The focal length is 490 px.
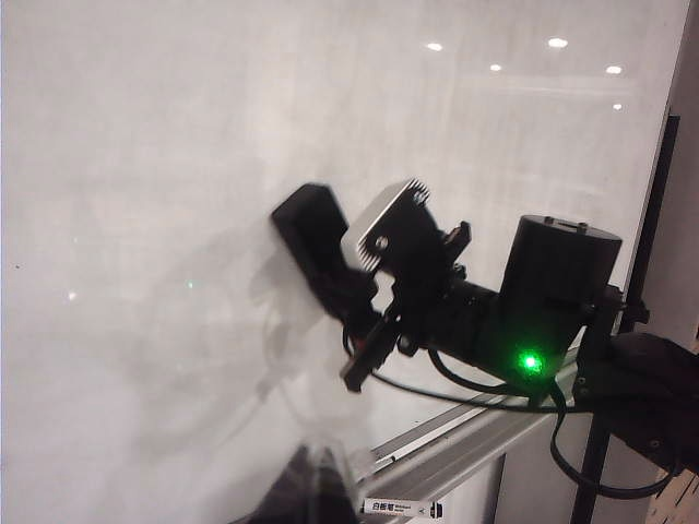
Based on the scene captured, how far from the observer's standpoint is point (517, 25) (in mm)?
563

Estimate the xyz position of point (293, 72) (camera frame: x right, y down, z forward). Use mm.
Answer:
(-51, -148, 385)

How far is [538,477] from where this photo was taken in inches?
54.34

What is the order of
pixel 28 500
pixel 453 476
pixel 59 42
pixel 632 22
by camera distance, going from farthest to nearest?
pixel 632 22, pixel 453 476, pixel 28 500, pixel 59 42

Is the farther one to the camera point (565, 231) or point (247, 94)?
point (247, 94)

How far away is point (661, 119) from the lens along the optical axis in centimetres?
96.4

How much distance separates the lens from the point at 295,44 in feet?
1.25

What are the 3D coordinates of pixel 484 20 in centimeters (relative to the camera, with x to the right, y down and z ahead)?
(13.1, -25.5, 52.2)

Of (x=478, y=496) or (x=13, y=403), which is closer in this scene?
(x=13, y=403)

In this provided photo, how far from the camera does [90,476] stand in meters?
0.36

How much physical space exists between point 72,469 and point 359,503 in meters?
0.30

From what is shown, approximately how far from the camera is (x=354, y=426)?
562mm

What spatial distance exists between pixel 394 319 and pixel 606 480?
3.771 feet

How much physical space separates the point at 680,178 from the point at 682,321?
298 millimetres

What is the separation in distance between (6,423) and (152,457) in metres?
0.11

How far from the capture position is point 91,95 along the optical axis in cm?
29.7

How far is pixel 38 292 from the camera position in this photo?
306 mm

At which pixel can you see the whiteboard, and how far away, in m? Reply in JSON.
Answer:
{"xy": [164, 163], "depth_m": 0.337}

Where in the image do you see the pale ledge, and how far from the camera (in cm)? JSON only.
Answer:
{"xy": [459, 459], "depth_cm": 64.3}
